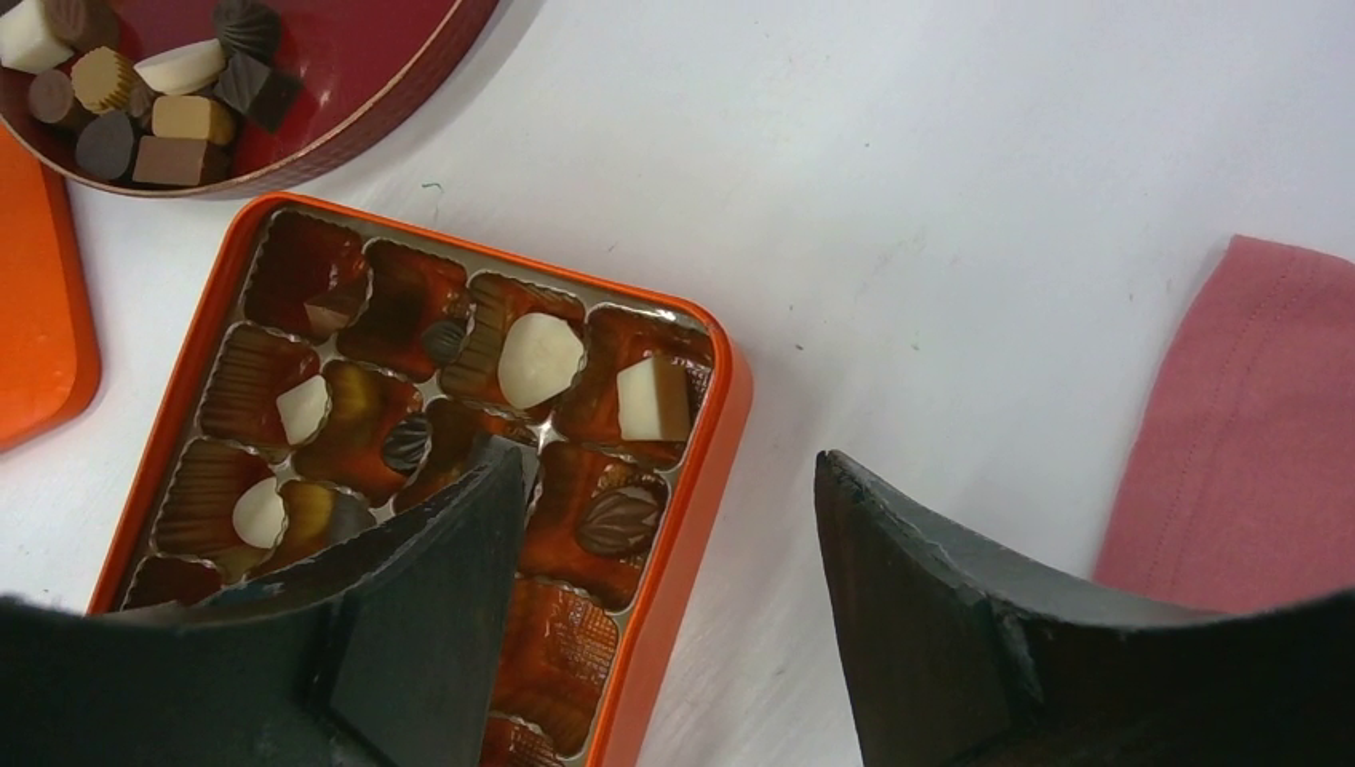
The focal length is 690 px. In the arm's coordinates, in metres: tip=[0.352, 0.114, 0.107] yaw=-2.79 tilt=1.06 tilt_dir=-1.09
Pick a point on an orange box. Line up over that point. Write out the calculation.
Orange box: at (699, 472)
Spot straight below the gripper: (703, 471)
Offset right in the image ≈ -0.002 m
Offset up in the image ≈ 0.000 m
Image right, in the arm's axes = (cos(yaw), sin(yaw)) = (cos(-2.79), sin(-2.79)) = (-0.939, -0.344)
Image up, in the arm's axes = (-sin(yaw), cos(yaw)) = (0.344, -0.939)
Move = offset right * image right + offset up * image up = -0.002 * (-0.939, -0.344) + 0.000 * (0.344, -0.939) = (0.002, 0.001) m
New position = tip + move = (0.352, 0.114) + (0.002, 0.001) = (0.354, 0.115) m
Distance to move = sqrt(0.002^2 + 0.001^2) = 0.002 m
Lined up to begin with (within 0.02 m)? 0.002 < 0.02, so yes
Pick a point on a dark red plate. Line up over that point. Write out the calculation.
Dark red plate: at (374, 51)
Spot straight below the gripper: (703, 471)
Offset right in the image ≈ -0.153 m
Offset up in the image ≈ 0.184 m
Image right, in the arm's axes = (cos(yaw), sin(yaw)) = (cos(-2.79), sin(-2.79)) = (-0.939, -0.344)
Image up, in the arm's axes = (-sin(yaw), cos(yaw)) = (0.344, -0.939)
Move = offset right * image right + offset up * image up = -0.153 * (-0.939, -0.344) + 0.184 * (0.344, -0.939) = (0.207, -0.120) m
New position = tip + move = (0.352, 0.114) + (0.207, -0.120) = (0.559, -0.006) m
Distance to move = sqrt(0.207^2 + (-0.120)^2) = 0.239 m
Lined up to begin with (within 0.02 m)? 0.239 >= 0.02, so no
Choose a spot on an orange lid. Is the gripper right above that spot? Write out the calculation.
Orange lid: at (48, 350)
Spot straight below the gripper: (703, 471)
Offset right in the image ≈ -0.316 m
Offset up in the image ≈ 0.058 m
Image right, in the arm's axes = (cos(yaw), sin(yaw)) = (cos(-2.79), sin(-2.79)) = (-0.939, -0.344)
Image up, in the arm's axes = (-sin(yaw), cos(yaw)) = (0.344, -0.939)
Move = offset right * image right + offset up * image up = -0.316 * (-0.939, -0.344) + 0.058 * (0.344, -0.939) = (0.317, 0.054) m
New position = tip + move = (0.352, 0.114) + (0.317, 0.054) = (0.669, 0.168) m
Distance to move = sqrt(0.317^2 + 0.054^2) = 0.322 m
Lined up (within 0.02 m)? 0.322 >= 0.02, so no
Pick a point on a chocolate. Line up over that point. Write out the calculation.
Chocolate: at (256, 88)
Spot straight below the gripper: (703, 471)
Offset right in the image ≈ -0.198 m
Offset up in the image ≈ 0.163 m
Image right, in the arm's axes = (cos(yaw), sin(yaw)) = (cos(-2.79), sin(-2.79)) = (-0.939, -0.344)
Image up, in the arm's axes = (-sin(yaw), cos(yaw)) = (0.344, -0.939)
Move = offset right * image right + offset up * image up = -0.198 * (-0.939, -0.344) + 0.163 * (0.344, -0.939) = (0.242, -0.085) m
New position = tip + move = (0.352, 0.114) + (0.242, -0.085) = (0.594, 0.029) m
Distance to move = sqrt(0.242^2 + (-0.085)^2) = 0.256 m
Lined up to begin with (within 0.02 m)? 0.256 >= 0.02, so no
